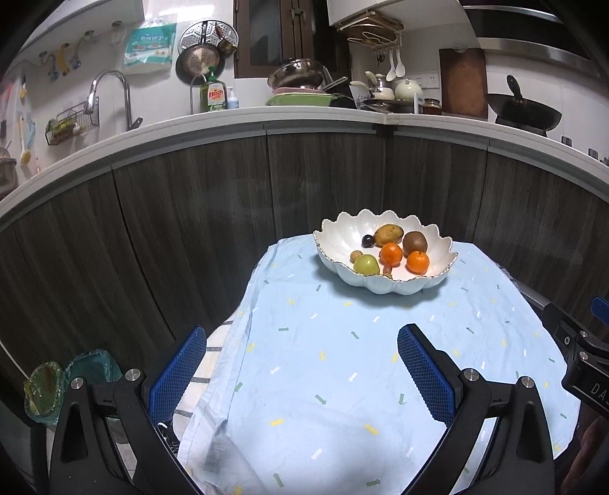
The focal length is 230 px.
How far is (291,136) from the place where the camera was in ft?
1.856

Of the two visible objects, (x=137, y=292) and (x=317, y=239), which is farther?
(x=137, y=292)

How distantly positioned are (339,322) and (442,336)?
0.164m

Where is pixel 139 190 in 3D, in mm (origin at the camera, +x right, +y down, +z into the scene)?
(-377, -158, 432)

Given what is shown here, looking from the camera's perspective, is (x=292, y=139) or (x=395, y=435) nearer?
(x=395, y=435)

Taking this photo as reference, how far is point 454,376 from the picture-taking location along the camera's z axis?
6.3 centimetres

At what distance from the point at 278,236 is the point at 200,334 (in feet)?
1.942

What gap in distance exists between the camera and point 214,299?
0.658m

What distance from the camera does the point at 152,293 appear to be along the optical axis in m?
0.548

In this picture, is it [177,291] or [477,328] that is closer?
[477,328]

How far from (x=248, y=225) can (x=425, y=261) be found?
0.449 metres

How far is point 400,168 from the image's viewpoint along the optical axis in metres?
0.712

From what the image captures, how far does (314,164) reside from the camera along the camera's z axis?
637 millimetres

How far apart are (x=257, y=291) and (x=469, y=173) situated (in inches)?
24.47

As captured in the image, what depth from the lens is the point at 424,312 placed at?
34.0 cm

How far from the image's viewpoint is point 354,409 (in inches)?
8.42

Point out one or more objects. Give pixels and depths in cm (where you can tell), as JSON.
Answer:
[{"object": "little brown fruit", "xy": [356, 255]}, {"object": "small reddish fruit", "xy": [388, 269]}, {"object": "bowl", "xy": [385, 228], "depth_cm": 51.2}]

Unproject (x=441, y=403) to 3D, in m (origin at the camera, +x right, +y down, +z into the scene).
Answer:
(0.049, 0.051, 0.060)
